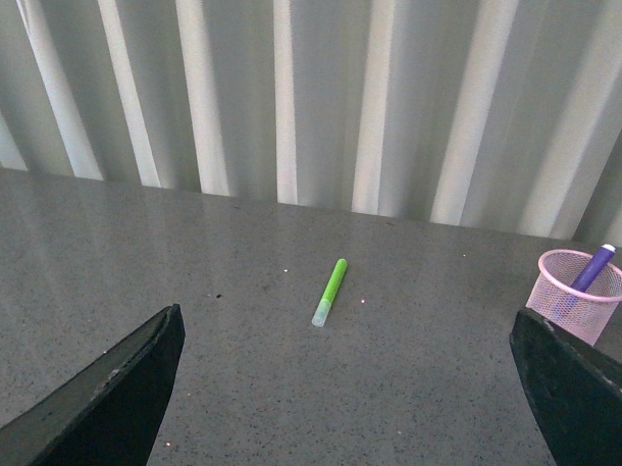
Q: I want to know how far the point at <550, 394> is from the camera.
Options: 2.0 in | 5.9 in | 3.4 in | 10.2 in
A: 3.4 in
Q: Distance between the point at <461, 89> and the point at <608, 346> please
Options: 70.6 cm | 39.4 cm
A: 39.4 cm
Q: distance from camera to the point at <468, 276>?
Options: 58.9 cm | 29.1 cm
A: 58.9 cm
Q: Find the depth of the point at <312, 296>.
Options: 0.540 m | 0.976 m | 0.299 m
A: 0.540 m
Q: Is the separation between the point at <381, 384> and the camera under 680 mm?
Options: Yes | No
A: Yes
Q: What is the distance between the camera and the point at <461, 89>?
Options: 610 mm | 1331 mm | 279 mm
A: 610 mm
